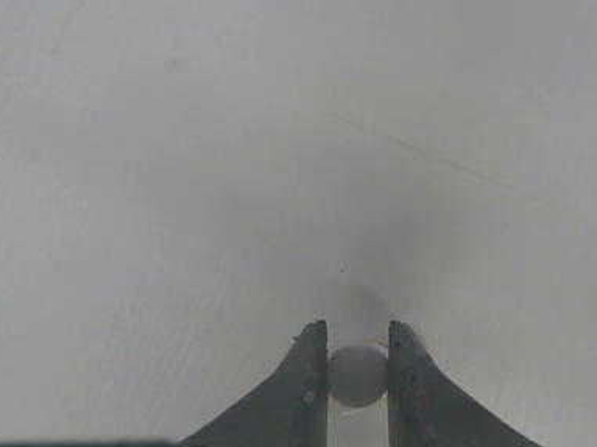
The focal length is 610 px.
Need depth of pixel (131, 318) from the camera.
24.3 centimeters
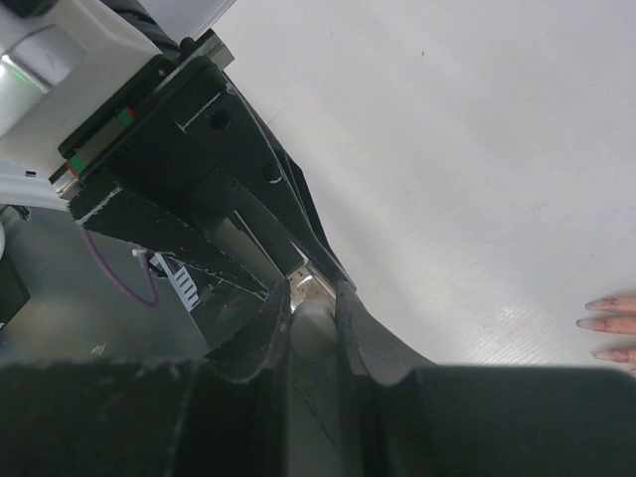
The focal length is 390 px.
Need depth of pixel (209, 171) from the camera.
17.0 centimeters
